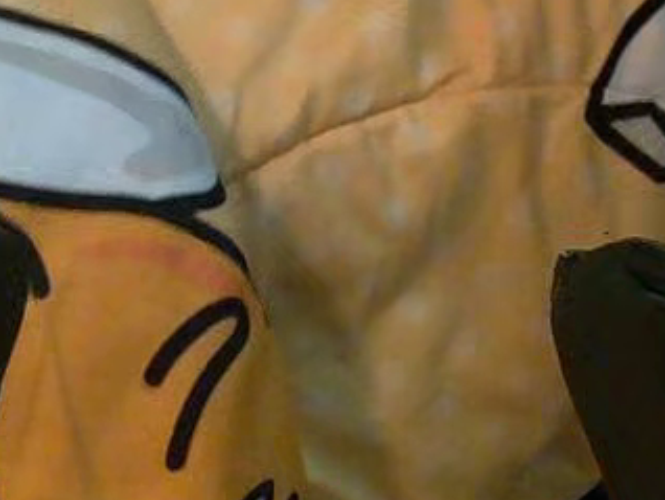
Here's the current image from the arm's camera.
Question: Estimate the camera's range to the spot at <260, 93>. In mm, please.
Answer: around 282mm

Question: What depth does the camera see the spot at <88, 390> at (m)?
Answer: around 0.223m

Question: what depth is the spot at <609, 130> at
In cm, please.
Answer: around 31.3cm

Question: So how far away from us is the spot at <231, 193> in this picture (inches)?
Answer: around 10.7in

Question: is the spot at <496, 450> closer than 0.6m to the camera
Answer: yes

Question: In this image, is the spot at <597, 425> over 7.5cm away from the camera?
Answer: yes

